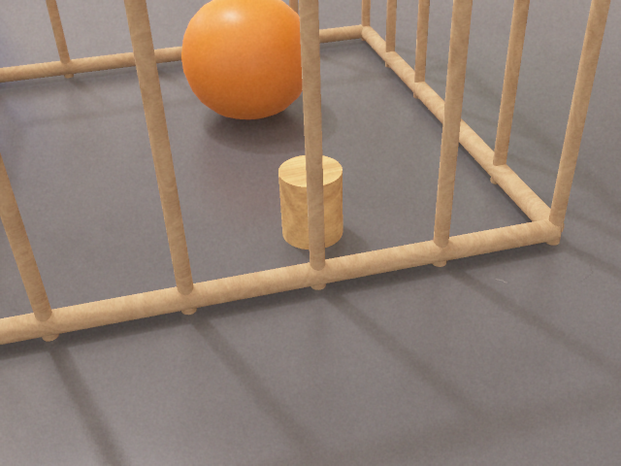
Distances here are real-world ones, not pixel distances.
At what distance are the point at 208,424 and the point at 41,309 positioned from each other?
0.249 feet

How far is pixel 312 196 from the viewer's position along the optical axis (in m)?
0.251

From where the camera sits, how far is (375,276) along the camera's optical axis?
282 millimetres

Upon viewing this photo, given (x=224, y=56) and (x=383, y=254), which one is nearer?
(x=383, y=254)

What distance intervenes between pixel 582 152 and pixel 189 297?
21.7 centimetres

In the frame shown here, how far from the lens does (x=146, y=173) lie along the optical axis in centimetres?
35.6

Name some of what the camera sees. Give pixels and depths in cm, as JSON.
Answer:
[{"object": "cylinder", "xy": [298, 201], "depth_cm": 28.5}]

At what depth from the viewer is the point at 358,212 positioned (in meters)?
0.320

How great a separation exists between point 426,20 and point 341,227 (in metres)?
0.155

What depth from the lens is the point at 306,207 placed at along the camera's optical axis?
0.286 metres

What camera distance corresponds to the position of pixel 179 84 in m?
0.446

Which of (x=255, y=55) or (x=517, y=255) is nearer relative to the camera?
(x=517, y=255)

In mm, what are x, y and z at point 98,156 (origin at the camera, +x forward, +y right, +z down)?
(372, -112, -40)

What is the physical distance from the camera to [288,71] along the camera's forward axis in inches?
14.48

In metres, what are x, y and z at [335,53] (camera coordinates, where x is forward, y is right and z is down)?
(0.480, 0.017, -0.122)

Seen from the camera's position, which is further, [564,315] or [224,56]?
[224,56]

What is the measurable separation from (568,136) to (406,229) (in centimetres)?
7.8

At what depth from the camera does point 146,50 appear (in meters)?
0.207
